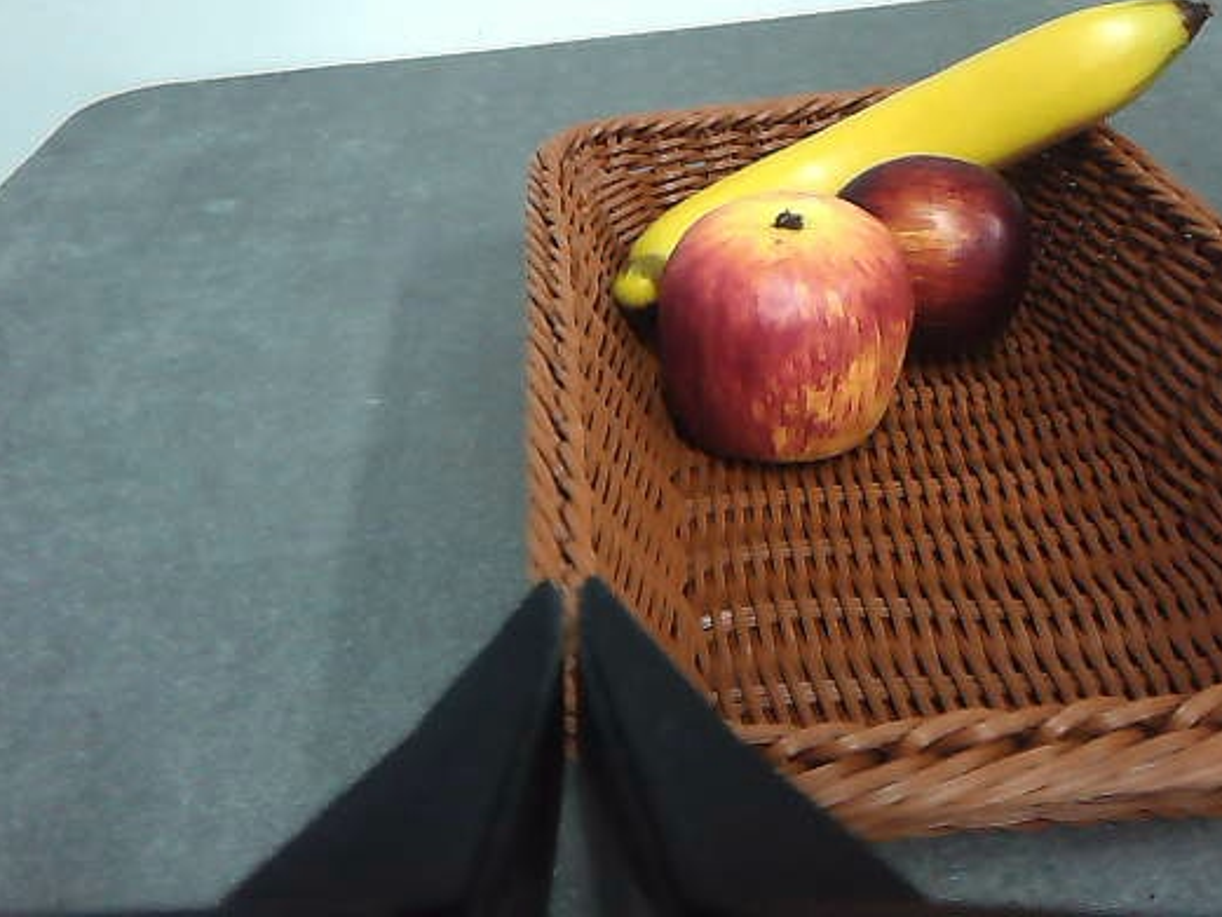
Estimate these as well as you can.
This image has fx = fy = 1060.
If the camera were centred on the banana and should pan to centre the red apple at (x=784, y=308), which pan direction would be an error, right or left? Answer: right
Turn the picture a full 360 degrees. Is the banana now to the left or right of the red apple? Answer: right
